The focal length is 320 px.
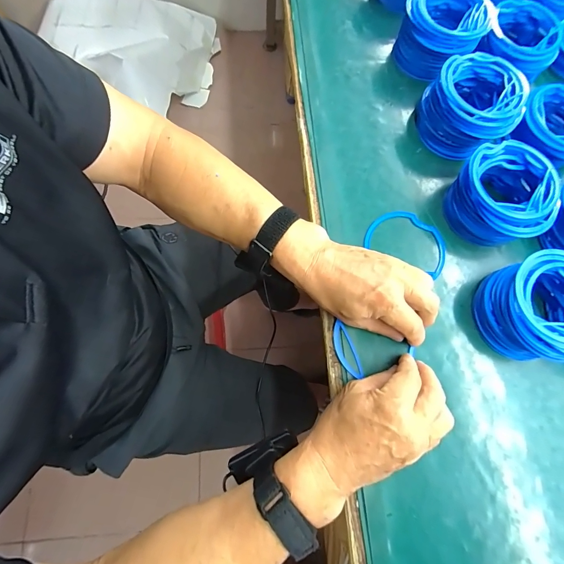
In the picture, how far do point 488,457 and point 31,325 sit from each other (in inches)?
16.49

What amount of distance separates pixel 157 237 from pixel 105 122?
0.980ft

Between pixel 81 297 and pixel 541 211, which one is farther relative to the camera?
pixel 541 211

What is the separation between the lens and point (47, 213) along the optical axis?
248mm

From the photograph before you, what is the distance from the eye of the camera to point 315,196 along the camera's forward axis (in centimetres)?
38.6

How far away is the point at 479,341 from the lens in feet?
1.163

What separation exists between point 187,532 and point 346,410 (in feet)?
0.522

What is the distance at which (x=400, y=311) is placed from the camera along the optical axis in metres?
0.293

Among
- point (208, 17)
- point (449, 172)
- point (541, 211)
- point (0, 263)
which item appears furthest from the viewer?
point (208, 17)

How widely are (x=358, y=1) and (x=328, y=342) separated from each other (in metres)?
0.533

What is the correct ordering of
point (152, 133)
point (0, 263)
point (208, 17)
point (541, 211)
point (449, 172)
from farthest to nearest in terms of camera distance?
point (208, 17) → point (449, 172) → point (541, 211) → point (152, 133) → point (0, 263)

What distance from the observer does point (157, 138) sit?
0.968 ft

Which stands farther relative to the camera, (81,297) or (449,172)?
(449,172)

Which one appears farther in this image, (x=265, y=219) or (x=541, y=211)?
(x=541, y=211)

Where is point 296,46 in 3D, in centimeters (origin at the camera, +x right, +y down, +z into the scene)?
(2.0, -33.3, 43.8)

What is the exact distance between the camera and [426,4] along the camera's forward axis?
0.421 meters

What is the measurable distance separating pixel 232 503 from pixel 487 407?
0.267 metres

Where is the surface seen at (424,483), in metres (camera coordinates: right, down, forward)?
(0.137, 0.193, 0.316)

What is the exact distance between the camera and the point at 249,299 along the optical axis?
45.80 inches

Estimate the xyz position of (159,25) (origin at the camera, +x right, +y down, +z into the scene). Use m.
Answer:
(-0.473, -0.987, 1.181)

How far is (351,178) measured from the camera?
1.286ft

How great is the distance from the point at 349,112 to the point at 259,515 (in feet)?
1.471

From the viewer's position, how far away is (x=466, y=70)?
0.387 metres
